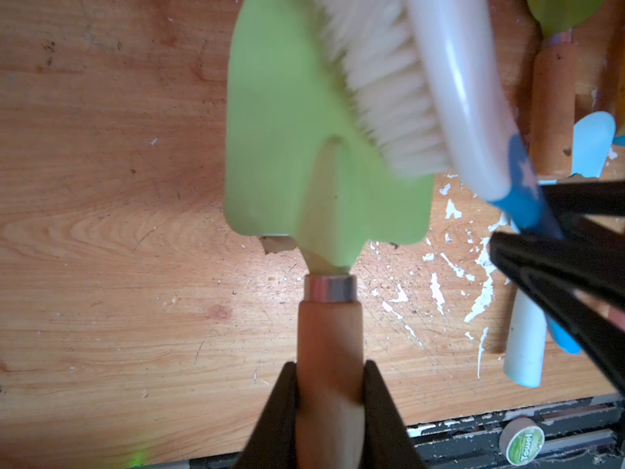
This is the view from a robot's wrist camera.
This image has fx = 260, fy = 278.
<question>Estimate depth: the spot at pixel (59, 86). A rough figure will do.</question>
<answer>14 cm</answer>
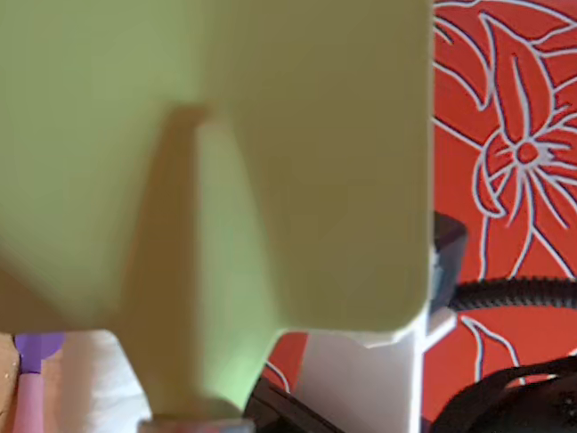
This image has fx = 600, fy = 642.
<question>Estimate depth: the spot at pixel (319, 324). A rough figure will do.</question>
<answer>9 cm</answer>
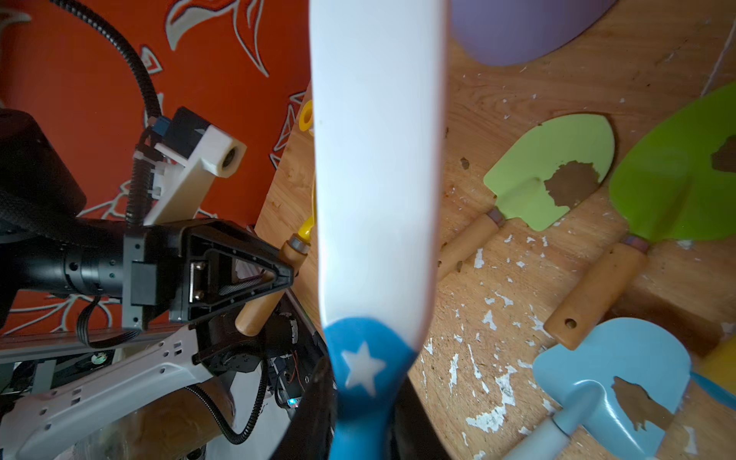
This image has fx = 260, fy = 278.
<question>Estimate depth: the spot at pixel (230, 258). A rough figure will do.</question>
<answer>22 cm</answer>
